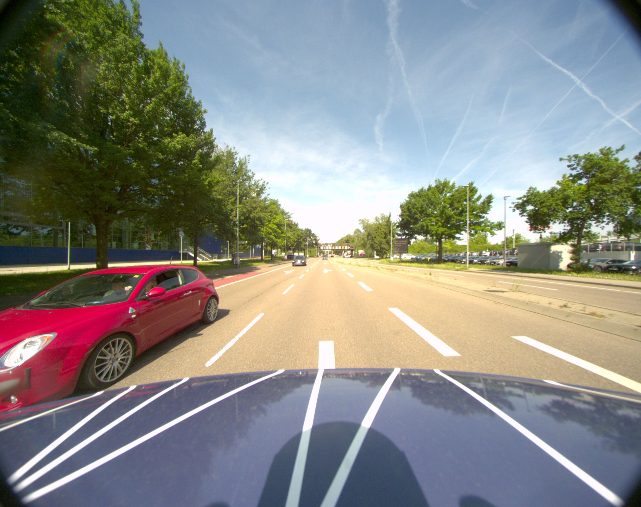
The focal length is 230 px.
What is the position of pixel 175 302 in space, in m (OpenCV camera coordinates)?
(-2.66, 0.84, 4.10)

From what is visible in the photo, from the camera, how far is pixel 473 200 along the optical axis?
3235cm

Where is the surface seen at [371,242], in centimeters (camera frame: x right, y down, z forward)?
(1706, -443, 7676)

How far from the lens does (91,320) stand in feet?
9.39

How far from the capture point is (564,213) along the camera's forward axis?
16.5 m

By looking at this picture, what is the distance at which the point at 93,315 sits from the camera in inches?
119

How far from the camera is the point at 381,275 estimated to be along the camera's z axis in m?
16.5

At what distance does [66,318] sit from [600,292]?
17296 mm

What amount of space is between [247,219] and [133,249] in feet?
55.7

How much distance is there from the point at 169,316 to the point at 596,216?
88.7 ft

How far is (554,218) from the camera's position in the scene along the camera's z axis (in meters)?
15.4

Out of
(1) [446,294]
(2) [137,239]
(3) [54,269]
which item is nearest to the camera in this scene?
(1) [446,294]

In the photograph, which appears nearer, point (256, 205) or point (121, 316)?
point (121, 316)

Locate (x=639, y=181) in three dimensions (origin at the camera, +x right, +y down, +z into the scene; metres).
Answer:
(19.75, -4.60, 14.01)

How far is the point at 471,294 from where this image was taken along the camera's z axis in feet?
25.7

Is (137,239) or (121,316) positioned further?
(137,239)

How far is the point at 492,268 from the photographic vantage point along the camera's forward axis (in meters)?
24.6

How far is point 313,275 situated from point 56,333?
15607mm

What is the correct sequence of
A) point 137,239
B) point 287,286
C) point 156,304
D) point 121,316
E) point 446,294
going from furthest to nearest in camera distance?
1. point 137,239
2. point 287,286
3. point 446,294
4. point 156,304
5. point 121,316

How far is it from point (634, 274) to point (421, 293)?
17.6 meters

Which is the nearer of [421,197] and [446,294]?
[446,294]

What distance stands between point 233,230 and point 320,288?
1825 cm

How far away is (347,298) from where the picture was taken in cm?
859
